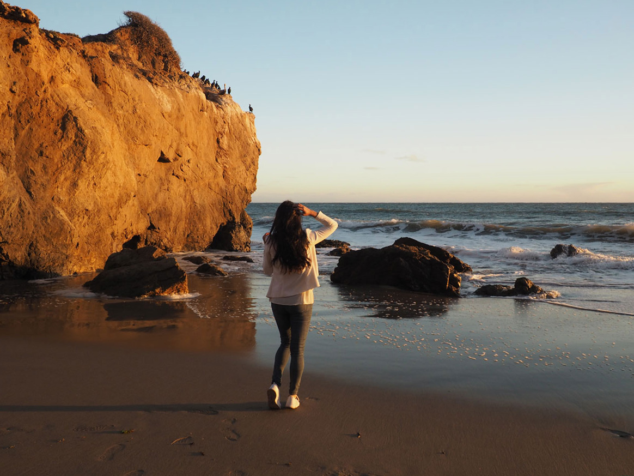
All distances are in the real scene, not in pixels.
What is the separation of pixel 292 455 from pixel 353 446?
16.5 inches

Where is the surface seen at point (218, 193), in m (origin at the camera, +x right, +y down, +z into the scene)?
(-3.86, -1.72, 19.27)

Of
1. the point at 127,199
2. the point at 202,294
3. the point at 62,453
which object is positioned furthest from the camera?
the point at 127,199

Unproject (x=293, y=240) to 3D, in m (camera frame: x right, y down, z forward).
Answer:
(-0.19, 0.02, 3.91)

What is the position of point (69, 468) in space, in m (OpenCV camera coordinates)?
(-1.44, 1.33, 2.86)

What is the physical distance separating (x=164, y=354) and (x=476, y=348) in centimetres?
357

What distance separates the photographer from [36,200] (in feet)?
34.1

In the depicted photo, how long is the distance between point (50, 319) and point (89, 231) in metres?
5.65

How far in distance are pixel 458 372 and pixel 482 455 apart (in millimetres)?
1702

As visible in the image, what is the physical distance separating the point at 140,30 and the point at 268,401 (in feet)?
54.6

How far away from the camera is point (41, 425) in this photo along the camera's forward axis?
3396 millimetres

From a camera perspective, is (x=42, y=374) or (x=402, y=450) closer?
(x=402, y=450)

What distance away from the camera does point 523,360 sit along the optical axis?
17.6 feet

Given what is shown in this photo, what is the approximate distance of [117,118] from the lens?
44.8 ft

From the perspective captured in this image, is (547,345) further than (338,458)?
Yes

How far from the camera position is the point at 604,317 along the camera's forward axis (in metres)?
7.71

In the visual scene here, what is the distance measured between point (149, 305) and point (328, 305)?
117 inches

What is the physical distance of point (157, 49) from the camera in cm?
1755

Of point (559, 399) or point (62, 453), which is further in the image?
point (559, 399)

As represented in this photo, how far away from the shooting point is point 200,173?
59.6ft

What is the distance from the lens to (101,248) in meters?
12.5

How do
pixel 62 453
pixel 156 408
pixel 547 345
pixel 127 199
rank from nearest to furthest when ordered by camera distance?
1. pixel 62 453
2. pixel 156 408
3. pixel 547 345
4. pixel 127 199

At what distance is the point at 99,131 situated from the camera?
11.9m
